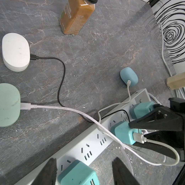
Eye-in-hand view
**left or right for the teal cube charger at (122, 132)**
right

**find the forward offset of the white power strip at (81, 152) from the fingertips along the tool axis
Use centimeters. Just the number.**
8

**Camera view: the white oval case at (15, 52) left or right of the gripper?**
left

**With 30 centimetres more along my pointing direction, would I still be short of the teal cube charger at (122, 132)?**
no

